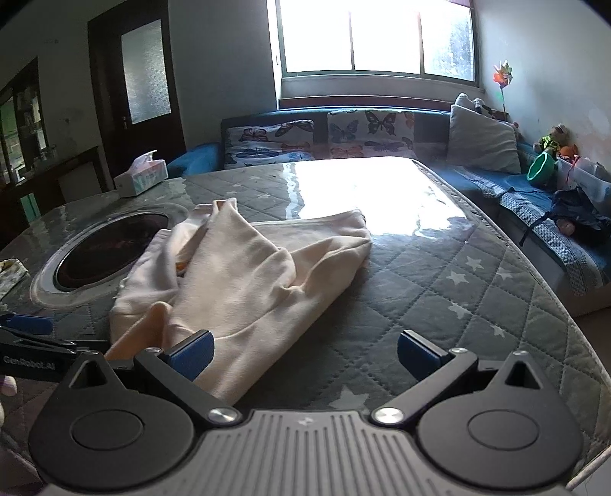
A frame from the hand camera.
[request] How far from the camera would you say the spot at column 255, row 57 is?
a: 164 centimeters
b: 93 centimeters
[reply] a
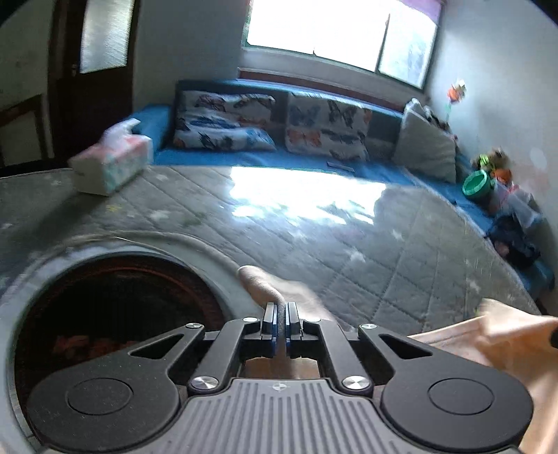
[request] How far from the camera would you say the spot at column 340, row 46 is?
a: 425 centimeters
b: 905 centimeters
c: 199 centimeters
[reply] c
